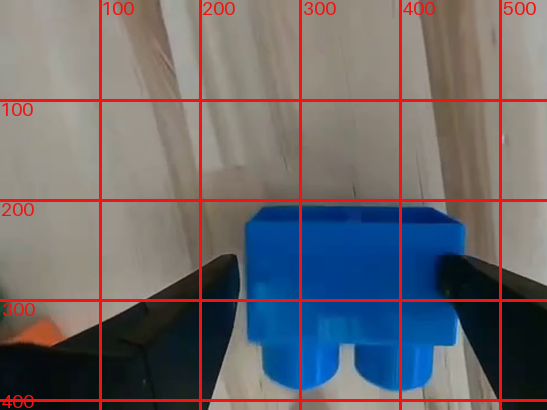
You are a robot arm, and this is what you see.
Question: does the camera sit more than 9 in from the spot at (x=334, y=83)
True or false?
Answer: False

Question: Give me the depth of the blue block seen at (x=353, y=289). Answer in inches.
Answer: Approximately 4.2 in

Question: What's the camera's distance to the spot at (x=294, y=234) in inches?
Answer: Approximately 4.2 in

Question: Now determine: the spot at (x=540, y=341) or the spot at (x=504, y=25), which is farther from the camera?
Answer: The spot at (x=504, y=25)

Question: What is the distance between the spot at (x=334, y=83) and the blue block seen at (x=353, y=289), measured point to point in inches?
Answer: Approximately 2.7 in

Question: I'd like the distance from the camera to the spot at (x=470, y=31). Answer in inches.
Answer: Approximately 4.6 in

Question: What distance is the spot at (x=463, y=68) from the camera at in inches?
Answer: Approximately 4.7 in

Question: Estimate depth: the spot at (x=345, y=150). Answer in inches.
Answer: Approximately 5.0 in

